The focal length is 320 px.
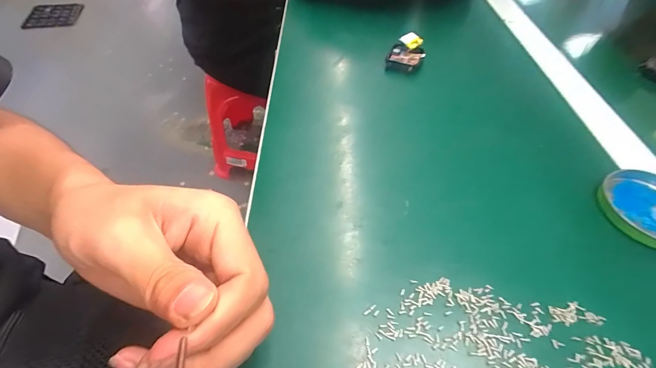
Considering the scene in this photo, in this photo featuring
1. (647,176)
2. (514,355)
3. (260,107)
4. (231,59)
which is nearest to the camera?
(514,355)

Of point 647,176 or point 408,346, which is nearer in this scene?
point 408,346

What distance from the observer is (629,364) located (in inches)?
6.66

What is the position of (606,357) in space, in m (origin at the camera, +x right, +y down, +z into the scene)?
(0.151, 0.094, 0.171)

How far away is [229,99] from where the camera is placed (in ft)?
3.044

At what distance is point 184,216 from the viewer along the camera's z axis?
0.456 ft

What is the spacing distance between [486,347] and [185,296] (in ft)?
0.521

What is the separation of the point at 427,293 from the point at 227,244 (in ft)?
0.408

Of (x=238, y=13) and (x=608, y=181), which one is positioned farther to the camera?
(x=238, y=13)

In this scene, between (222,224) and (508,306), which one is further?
(508,306)

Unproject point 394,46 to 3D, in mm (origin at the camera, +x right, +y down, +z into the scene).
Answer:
(76, -158, 364)

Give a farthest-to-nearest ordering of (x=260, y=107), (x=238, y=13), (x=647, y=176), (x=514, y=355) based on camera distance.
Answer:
(x=260, y=107), (x=238, y=13), (x=647, y=176), (x=514, y=355)

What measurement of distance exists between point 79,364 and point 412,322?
228 mm

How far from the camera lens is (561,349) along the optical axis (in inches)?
6.84

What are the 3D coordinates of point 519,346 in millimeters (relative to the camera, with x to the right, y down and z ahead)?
(106, 90, 174)

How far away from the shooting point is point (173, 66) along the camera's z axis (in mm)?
1497

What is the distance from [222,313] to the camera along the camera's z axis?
4.58 inches

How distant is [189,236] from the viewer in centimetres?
13.9

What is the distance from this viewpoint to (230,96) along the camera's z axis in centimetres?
92.4

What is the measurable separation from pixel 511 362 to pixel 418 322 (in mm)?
50

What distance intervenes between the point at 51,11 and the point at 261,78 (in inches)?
77.64

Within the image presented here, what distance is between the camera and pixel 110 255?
12.3 centimetres
